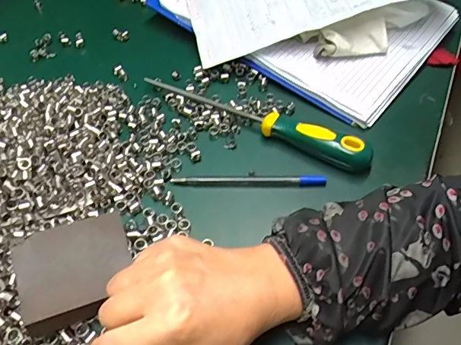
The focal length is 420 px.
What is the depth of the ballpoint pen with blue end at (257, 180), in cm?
39.3
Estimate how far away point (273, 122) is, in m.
0.409
